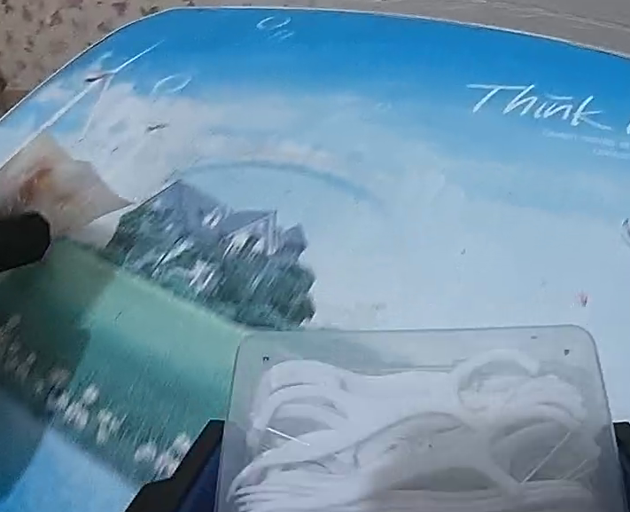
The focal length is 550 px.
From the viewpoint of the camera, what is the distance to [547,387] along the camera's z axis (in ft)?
0.329

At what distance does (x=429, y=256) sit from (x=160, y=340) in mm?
90

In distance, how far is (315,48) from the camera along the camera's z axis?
0.287m

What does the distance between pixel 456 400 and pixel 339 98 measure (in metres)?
0.177

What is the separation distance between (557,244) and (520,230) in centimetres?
1.4

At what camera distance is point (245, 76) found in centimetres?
27.6

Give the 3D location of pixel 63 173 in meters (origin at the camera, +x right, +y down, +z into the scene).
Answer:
(-0.110, -0.036, 0.215)

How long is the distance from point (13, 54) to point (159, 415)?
1.622m

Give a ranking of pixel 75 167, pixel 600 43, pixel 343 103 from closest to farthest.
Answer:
pixel 75 167, pixel 343 103, pixel 600 43

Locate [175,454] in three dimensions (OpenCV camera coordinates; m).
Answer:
(-0.040, 0.053, 0.138)

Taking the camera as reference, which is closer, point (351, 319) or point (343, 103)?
point (351, 319)

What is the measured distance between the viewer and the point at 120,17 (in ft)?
3.474

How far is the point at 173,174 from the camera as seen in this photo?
0.225 meters

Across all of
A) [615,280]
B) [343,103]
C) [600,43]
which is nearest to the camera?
[615,280]

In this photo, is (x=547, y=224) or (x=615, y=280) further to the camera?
(x=547, y=224)

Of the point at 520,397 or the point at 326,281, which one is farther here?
the point at 326,281

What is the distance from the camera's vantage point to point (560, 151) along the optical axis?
200 millimetres

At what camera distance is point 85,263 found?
0.196 metres

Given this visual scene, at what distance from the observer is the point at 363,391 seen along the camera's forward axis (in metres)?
0.106

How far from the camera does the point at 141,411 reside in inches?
5.86

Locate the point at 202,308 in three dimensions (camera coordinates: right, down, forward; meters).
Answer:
(-0.037, 0.016, 0.172)

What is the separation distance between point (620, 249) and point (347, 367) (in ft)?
0.363

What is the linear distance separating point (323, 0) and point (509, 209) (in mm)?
755
